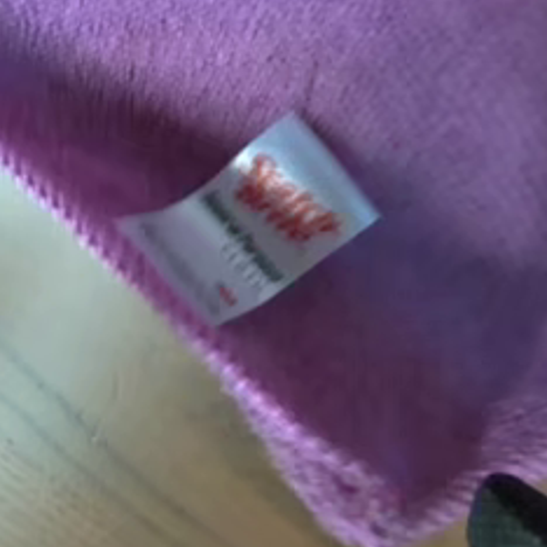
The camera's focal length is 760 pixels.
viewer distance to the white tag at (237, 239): 11.6 cm
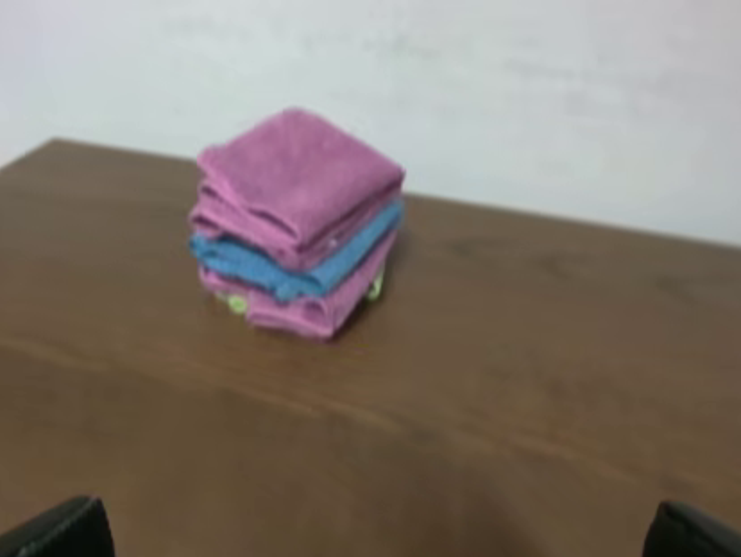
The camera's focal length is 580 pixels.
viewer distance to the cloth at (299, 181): 42.6 cm
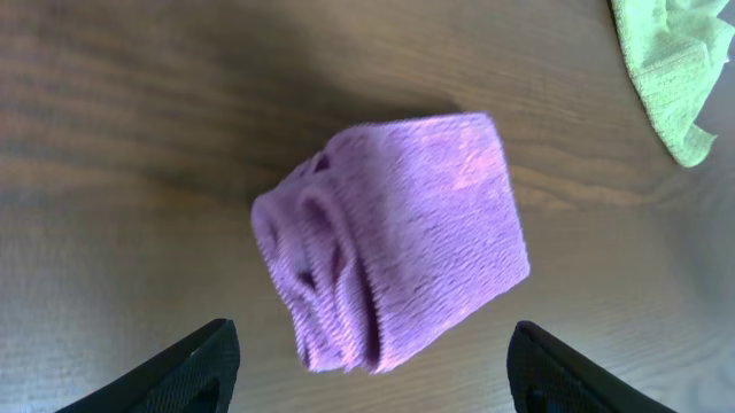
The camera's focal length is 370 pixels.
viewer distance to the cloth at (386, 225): 15.0 cm
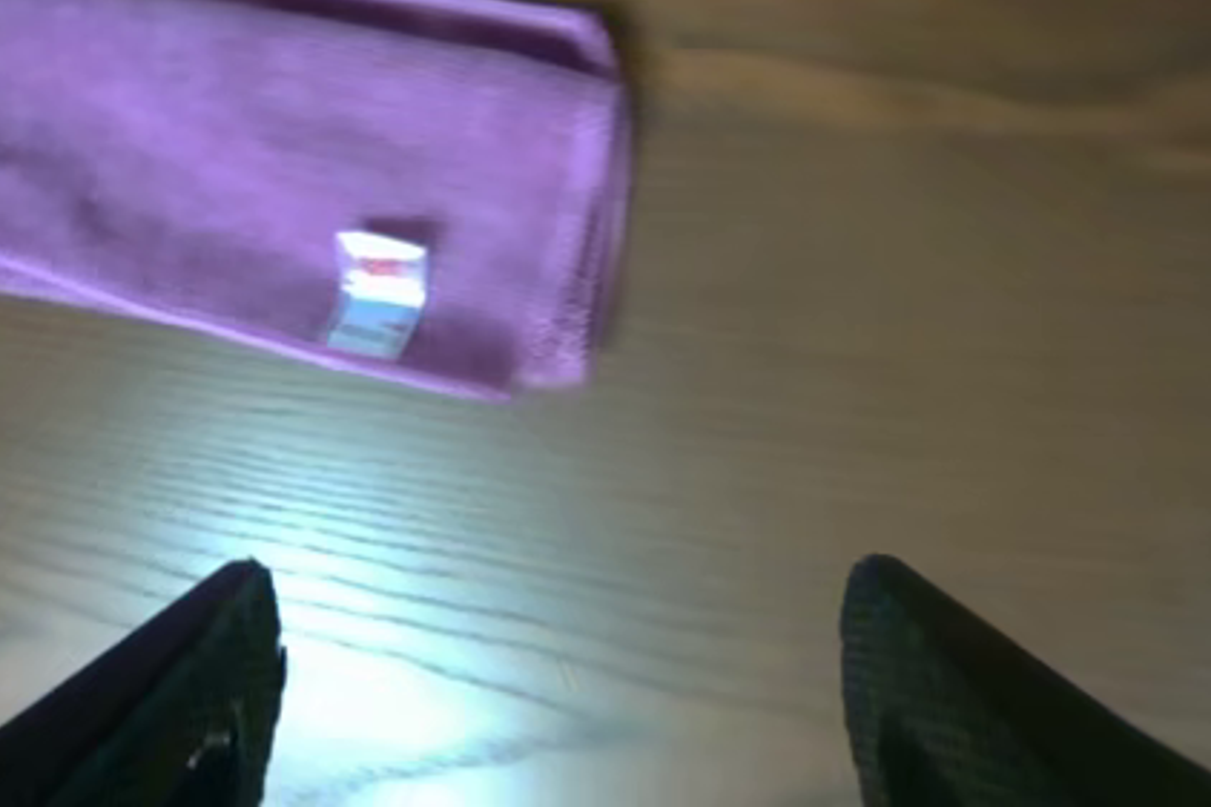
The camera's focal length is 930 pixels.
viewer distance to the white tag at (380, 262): 27.8 cm
